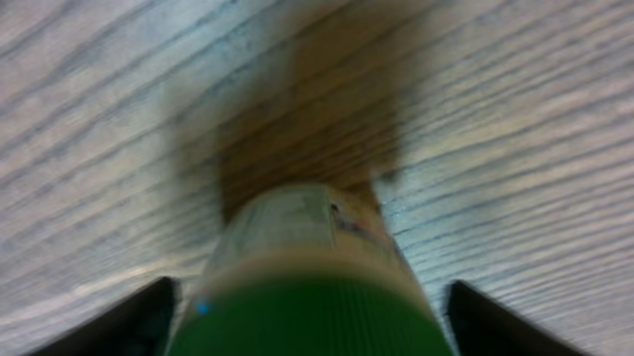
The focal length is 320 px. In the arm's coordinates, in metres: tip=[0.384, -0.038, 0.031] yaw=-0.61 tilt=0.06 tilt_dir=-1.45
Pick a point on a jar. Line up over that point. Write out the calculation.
Jar: pixel (308, 267)
Going straight down, the gripper lands at: (310, 224)
Offset right in the picture ≈ -0.002 m
Offset up in the picture ≈ 0.024 m, after correcting for the viewing angle (in raw pixels, the point is below the landing spot)
Picture right, in the arm's axes = (cos(yaw), sin(yaw)) = (cos(-0.61), sin(-0.61)) = (0.820, -0.573)
Picture up, in the arm's axes = (-sin(yaw), cos(yaw)) = (0.573, 0.820)
Move = offset right · picture right + offset up · picture up = -0.002 · (0.820, -0.573) + 0.024 · (0.573, 0.820) = (0.012, 0.021) m
New position = tip + move = (0.384, -0.038) + (0.012, 0.021) = (0.396, -0.017) m
Length of the move = √(0.012² + 0.021²) = 0.024 m
Lined up to begin with (within 0.02 m)? 0.024 ≥ 0.02, so no
